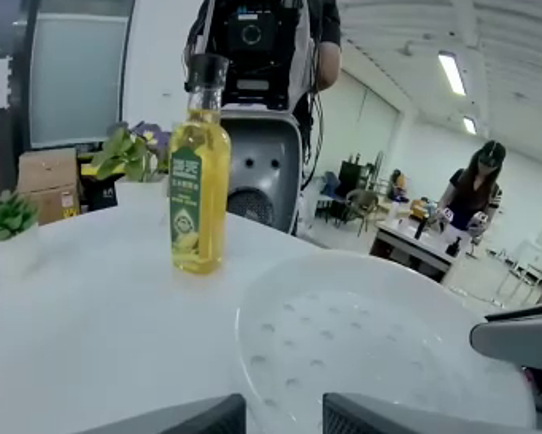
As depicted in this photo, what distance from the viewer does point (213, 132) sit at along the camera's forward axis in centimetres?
21.4

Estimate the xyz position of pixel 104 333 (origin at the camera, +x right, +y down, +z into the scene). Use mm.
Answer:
(-131, 82, 150)

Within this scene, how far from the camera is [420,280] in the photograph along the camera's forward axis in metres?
0.16

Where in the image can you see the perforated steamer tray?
(380, 339)

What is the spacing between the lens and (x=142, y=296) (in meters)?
0.20

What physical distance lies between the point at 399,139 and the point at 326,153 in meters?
2.61

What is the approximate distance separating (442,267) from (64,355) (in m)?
1.73

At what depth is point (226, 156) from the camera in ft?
0.74

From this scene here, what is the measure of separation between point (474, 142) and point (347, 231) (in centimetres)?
402.7

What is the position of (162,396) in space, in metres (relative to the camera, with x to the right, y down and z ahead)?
(-0.069, 0.106, 0.114)

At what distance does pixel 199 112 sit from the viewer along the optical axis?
21.2cm

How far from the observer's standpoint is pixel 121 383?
11.5cm

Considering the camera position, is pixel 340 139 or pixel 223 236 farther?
pixel 340 139

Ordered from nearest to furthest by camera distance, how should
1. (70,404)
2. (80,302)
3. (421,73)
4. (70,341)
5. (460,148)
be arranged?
(70,404), (70,341), (80,302), (421,73), (460,148)

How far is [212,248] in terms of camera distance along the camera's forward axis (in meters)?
0.24

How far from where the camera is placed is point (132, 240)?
0.972 feet

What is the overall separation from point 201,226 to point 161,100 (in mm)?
2519

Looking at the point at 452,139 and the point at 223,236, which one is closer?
the point at 223,236
